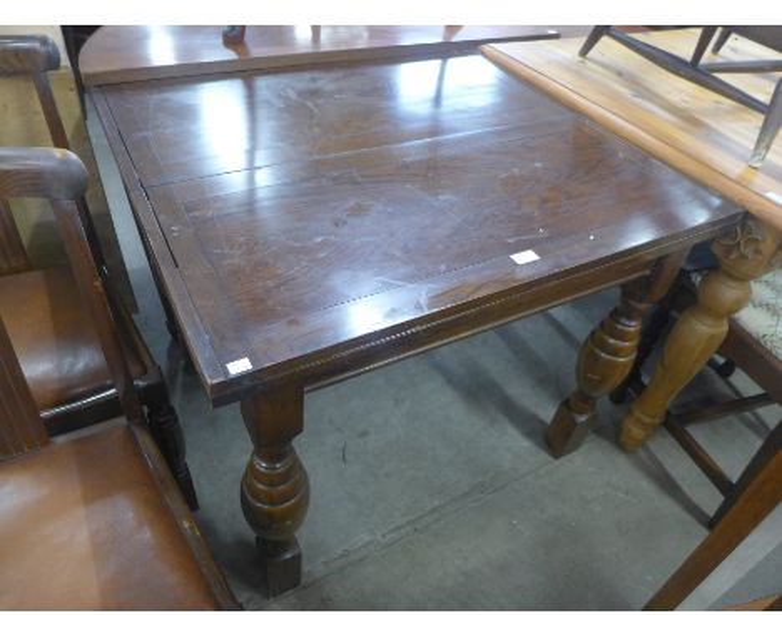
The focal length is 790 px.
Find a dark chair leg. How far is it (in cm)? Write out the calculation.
Pixel: (169, 435)
Edges: (147, 378), (194, 510)
Size in the image = √((194 − 147)² + (510 − 378)²) = 140 px
Actual size ≈ 37.0 cm
Depth = focal length × actual size ÷ size in the image = 790 × 37.0 ÷ 140 = 208.8 cm
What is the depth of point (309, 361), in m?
1.522
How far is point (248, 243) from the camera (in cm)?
170.5
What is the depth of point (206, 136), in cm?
204.8
